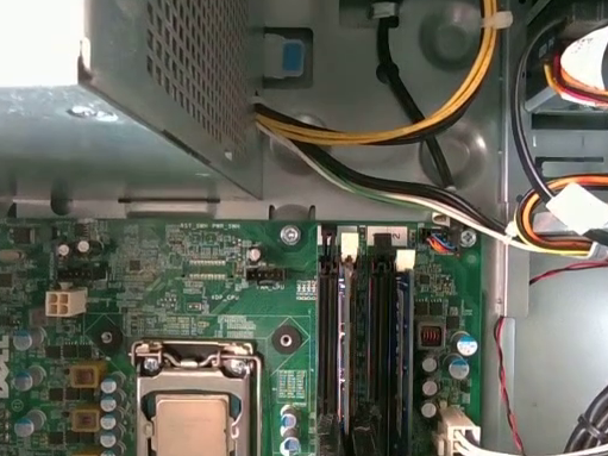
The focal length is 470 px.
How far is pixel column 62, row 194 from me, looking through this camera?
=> 19.3 cm
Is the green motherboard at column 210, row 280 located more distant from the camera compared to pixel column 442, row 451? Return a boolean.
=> True
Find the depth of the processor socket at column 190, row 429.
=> 18.8 cm
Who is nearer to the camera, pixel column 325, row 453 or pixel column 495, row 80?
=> Pixel column 325, row 453
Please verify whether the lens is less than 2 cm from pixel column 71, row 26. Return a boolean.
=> False
